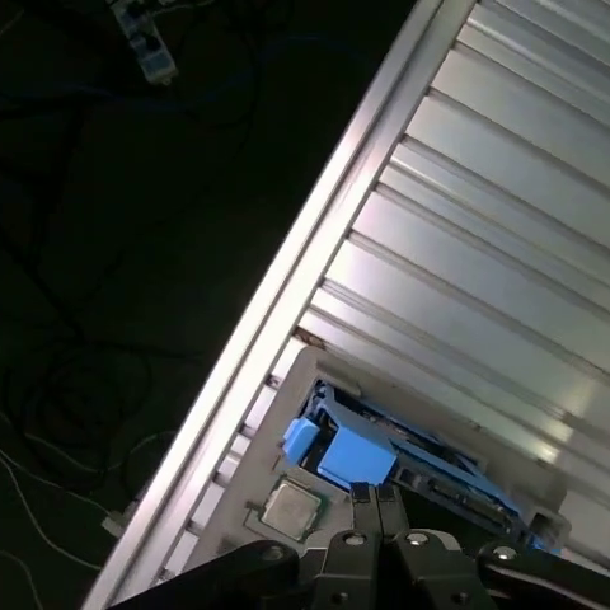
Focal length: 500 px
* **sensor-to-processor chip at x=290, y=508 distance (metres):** 0.344
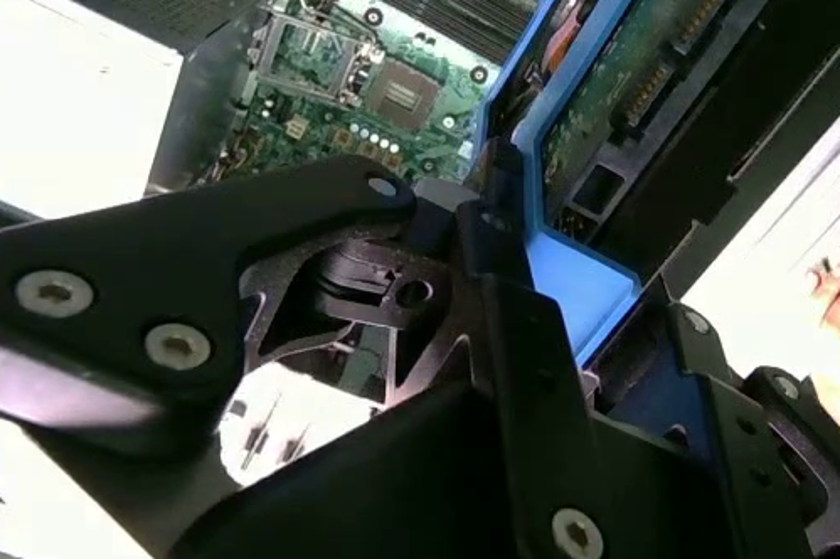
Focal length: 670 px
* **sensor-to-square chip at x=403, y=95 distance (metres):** 0.439
